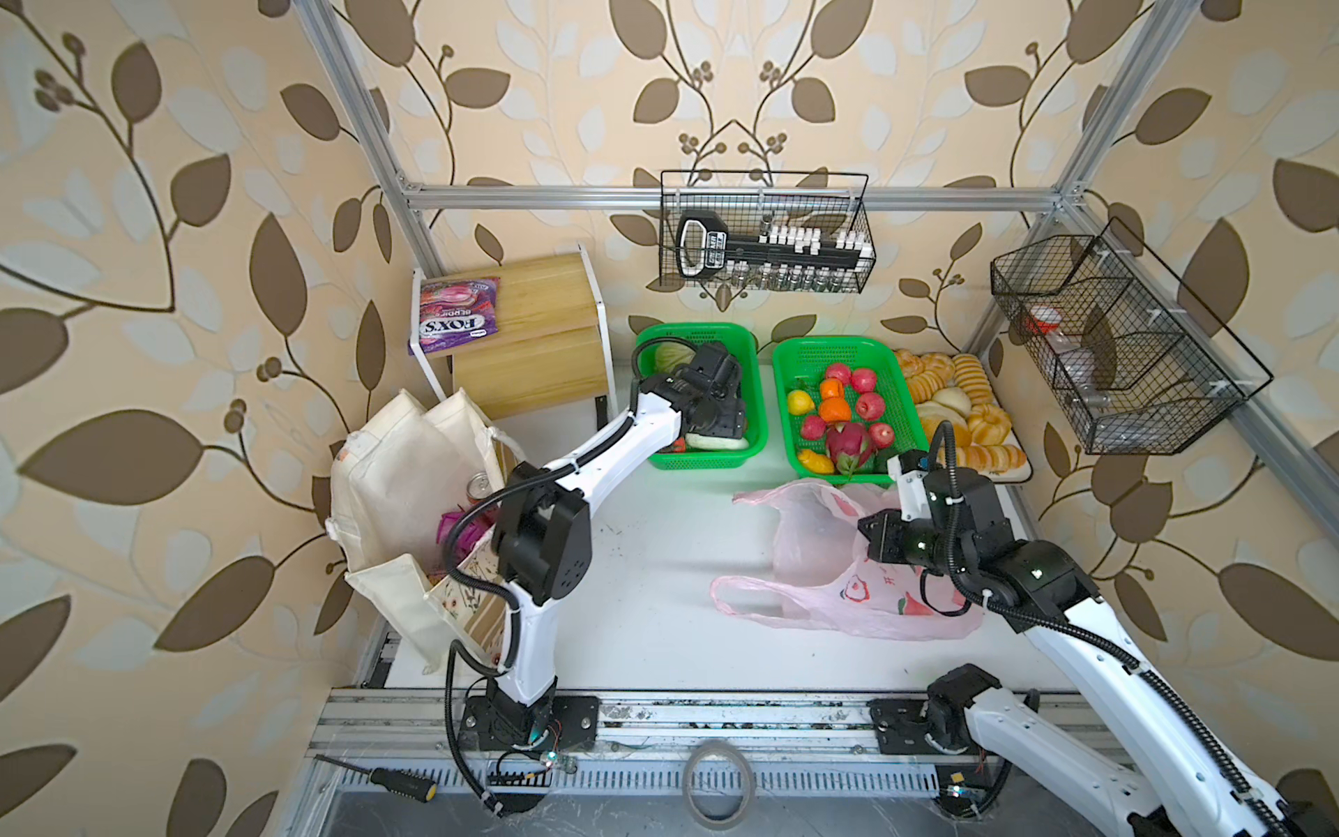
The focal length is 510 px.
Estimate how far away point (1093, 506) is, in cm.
88.0
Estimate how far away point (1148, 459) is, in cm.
77.5
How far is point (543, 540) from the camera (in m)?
0.508
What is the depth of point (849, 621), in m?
0.697
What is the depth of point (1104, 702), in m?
0.444
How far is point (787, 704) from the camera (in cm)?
77.9
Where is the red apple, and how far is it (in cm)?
(871, 407), 106.8 cm
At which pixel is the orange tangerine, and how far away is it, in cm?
(835, 409), 106.2 cm
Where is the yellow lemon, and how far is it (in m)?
(799, 402), 1.091 m
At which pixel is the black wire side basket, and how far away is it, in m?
(1139, 365), 0.738 m
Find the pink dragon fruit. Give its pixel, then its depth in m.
(849, 444), 0.967 m
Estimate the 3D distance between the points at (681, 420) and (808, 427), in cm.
47.6
